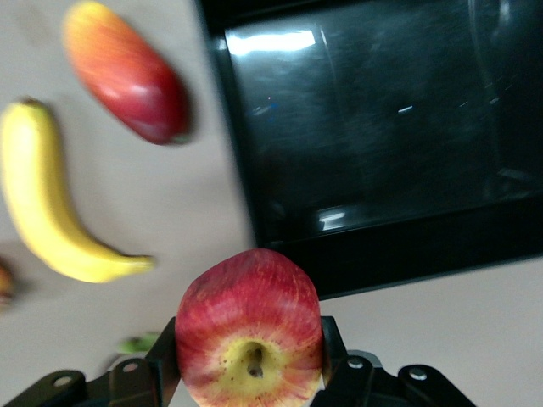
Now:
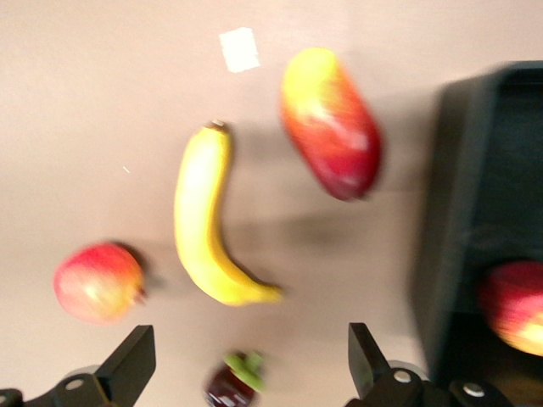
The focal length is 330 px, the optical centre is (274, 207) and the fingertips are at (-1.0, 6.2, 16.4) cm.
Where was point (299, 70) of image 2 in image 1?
[74, 25]
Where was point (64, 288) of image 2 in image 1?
out of view
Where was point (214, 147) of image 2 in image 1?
[28, 123]
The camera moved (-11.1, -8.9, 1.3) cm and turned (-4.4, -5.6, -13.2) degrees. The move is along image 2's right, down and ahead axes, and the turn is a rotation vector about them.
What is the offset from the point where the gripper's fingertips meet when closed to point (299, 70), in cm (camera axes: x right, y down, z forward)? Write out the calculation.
In image 1: (74, 25)
Lens distortion: small
With the camera's turn undone = (74, 25) rotated by (4.4, 5.6, 13.2) degrees = (155, -38)
Disparity in x = 155 − 299 = -144 px
Pixels from centre = 155 − 274 = -119 px
Depth = (focal length × move right − pixels from centre × move ahead) / disparity = (330 × (-11.1) − (-119) × 1.3) / (-144) = (-3663 − (-154.7)) / (-144) = -3508.3 / (-144) = 24.4 cm
Right of the camera = (x − centre x) × depth / focal length = (299 − 274) × 24.4 / 330 = 1.8 cm
Down from the camera = (y − centre y) × depth / focal length = (70 − 207) × 24.4 / 330 = -10.1 cm
Offset = (right, down, depth) − fingertips = (1.8, -10.1, 24.4) − (-1.0, 6.2, 16.4) = (2.8, -16.3, 8.0) cm
Would closing now pinch that exact spot? no
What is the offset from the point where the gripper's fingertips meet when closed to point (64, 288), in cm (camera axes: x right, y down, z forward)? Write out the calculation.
In image 1: out of view, so can't triangulate
Depth ≈ 30.8 cm
Right of the camera ≈ -19.8 cm
Down from the camera ≈ 7.7 cm
Offset = (right, down, depth) − fingertips = (-19.8, 7.7, 30.8) − (-1.0, 6.2, 16.4) = (-18.8, 1.5, 14.4) cm
Would closing now pinch that exact spot? no
